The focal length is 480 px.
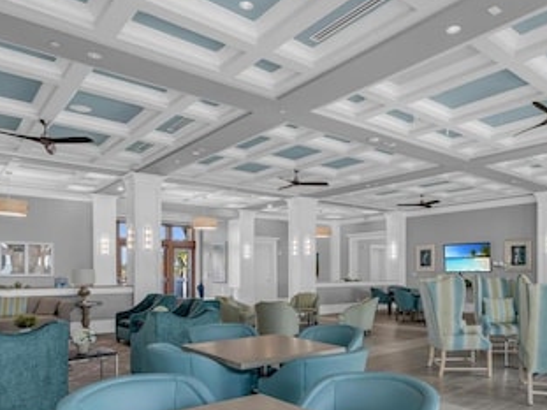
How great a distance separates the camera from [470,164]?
8291mm

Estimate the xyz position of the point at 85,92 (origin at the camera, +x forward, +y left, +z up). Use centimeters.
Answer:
(594, 209, 123)

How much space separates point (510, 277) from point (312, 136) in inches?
292

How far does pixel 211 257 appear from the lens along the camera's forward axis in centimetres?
1504

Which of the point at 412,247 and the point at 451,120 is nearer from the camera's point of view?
the point at 451,120

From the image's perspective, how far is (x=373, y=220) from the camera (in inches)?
649

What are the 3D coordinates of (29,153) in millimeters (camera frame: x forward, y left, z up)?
(8115, 3746, 728)

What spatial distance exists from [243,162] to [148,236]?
7.35ft

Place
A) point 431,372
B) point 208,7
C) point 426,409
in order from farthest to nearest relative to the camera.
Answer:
point 431,372 → point 208,7 → point 426,409

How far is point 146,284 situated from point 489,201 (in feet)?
28.6

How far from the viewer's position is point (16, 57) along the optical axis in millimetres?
5113

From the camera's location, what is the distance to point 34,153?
26.6ft

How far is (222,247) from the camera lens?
1516 centimetres

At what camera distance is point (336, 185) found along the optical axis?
1058cm

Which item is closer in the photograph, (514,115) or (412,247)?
(514,115)

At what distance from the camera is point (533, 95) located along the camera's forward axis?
5453 millimetres

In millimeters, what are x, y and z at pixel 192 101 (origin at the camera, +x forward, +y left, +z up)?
(5917, 896, 1162)

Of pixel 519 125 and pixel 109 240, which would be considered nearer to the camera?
pixel 519 125

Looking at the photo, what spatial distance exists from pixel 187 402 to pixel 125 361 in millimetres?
4986

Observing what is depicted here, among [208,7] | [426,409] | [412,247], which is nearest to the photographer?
[426,409]

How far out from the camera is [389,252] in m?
14.5

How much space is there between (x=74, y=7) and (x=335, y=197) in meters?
8.56

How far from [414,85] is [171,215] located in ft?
31.0
